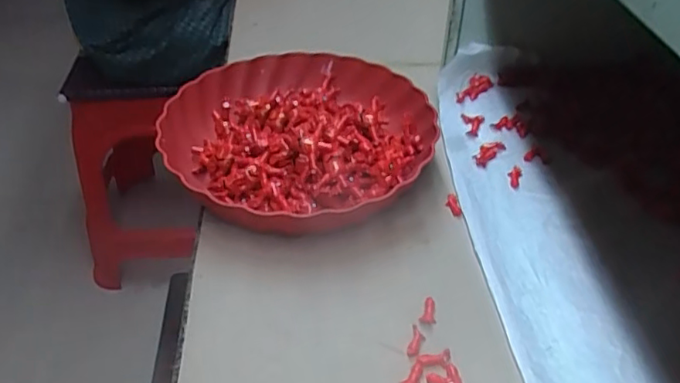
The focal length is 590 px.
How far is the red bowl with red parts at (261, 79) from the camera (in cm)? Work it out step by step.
Opposite edges: (156, 138), (438, 138)
Actual size ≈ 25.9 cm
Size in pixels = 438 - 156 = 282 px
Depth = focal length * actual size / size in pixels = 590 * 25.9 / 282 = 54.2 cm
